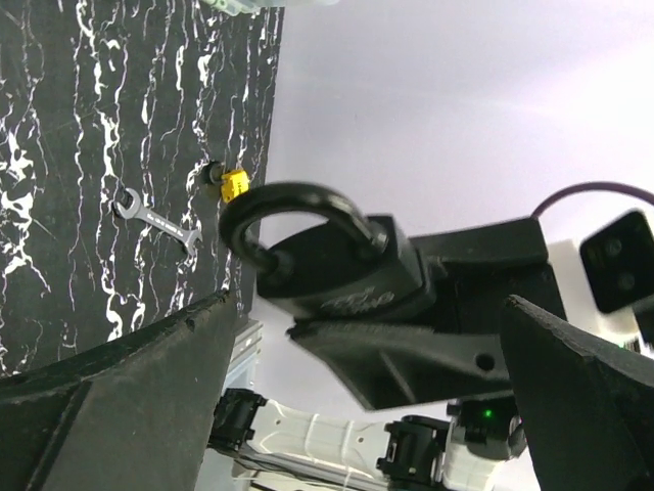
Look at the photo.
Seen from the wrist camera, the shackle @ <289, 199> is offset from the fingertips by 2.0 centimetres left.
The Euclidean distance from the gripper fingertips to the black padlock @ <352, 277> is 1.2 centimetres.
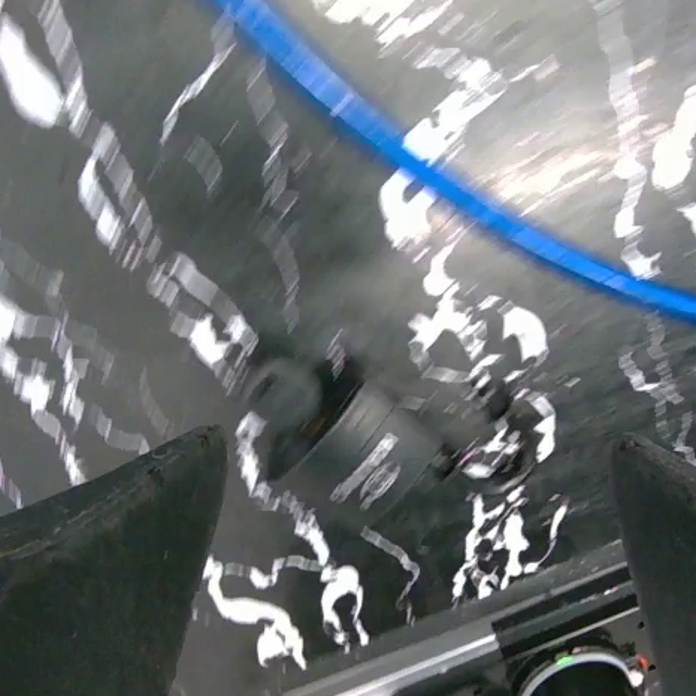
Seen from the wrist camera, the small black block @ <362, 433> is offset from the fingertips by 2.2 centimetres left.
